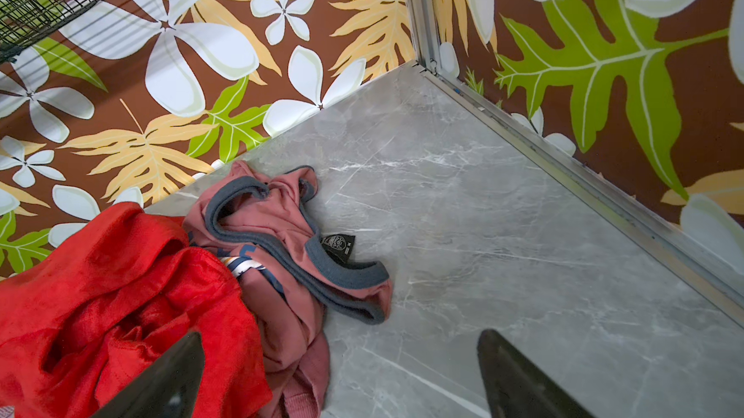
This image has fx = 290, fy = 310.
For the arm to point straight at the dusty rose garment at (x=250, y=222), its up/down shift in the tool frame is 9 cm down.
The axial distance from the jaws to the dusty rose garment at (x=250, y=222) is 20 cm.
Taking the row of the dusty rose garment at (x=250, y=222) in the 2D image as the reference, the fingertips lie below it.
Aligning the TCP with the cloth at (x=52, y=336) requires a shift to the left.
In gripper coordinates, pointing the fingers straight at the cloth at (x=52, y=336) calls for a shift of 18 cm left and 8 cm down.
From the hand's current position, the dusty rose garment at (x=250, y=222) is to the left.
